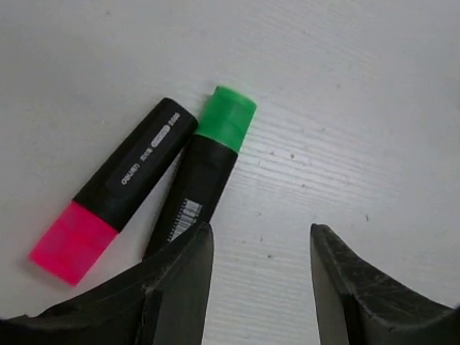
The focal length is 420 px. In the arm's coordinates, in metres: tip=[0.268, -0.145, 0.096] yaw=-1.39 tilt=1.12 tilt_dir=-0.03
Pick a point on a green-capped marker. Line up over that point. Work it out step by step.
Green-capped marker: at (213, 147)
Going straight down, the gripper lands at: (202, 244)
Offset right in the picture ≈ 0.001 m
Offset up in the picture ≈ 0.051 m
Picture right, in the arm's axes = (cos(yaw), sin(yaw)) = (cos(-1.39), sin(-1.39)) = (0.180, -0.984)
Picture up, in the arm's axes = (-sin(yaw), cos(yaw)) = (0.984, 0.180)
Move = offset right · picture right + offset up · picture up = 0.001 · (0.180, -0.984) + 0.051 · (0.984, 0.180) = (0.050, 0.008) m
Goal = tip + move = (0.268, -0.145) + (0.050, 0.008) = (0.318, -0.137) m
Distance to move = √(0.050² + 0.008²) = 0.051 m
Lined up before the move (within 0.02 m)? 0.051 ≥ 0.02, so no
